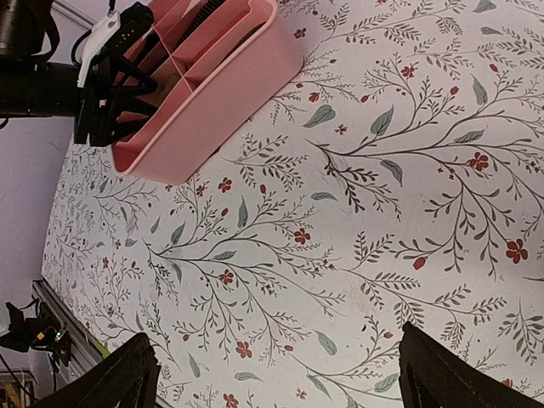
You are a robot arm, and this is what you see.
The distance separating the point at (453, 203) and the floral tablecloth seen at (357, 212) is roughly 3.1 inches.
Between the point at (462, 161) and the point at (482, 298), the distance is 4.2 inches.
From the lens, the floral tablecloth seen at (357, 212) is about 9.1 inches away.
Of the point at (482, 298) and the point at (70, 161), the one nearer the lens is the point at (482, 298).
